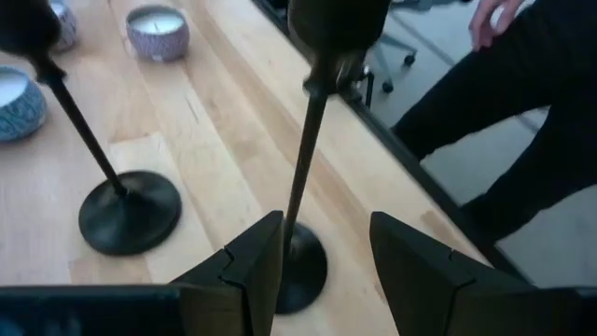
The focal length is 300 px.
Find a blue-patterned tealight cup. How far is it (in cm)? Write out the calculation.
Pixel: (23, 106)
Endpoints: (23, 72), (23, 136)
Span in pixels = 136 - 72 = 64 px
Real span ≈ 5.7 cm
Depth = focal length · real span / span in pixels = 300 · 5.7 / 64 = 26.7 cm
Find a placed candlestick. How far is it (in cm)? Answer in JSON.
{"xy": [129, 214], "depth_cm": 22.2}
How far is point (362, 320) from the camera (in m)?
0.233
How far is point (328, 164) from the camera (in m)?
0.314
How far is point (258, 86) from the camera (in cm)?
36.7
